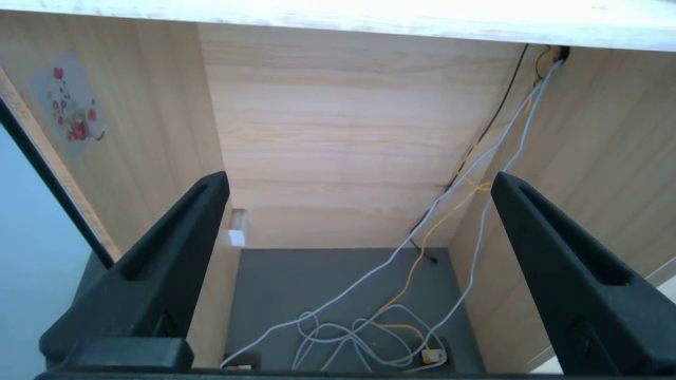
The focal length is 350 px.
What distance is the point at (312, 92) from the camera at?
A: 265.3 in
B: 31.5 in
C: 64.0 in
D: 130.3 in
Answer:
B
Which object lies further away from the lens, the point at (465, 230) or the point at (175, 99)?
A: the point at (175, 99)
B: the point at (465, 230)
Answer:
B
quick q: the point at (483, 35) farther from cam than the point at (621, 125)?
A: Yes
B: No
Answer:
B
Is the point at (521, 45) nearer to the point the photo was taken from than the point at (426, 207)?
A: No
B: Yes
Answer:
B
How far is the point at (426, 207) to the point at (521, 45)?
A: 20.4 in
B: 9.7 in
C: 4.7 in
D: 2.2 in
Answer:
A
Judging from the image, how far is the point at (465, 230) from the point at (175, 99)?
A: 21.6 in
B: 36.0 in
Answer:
B
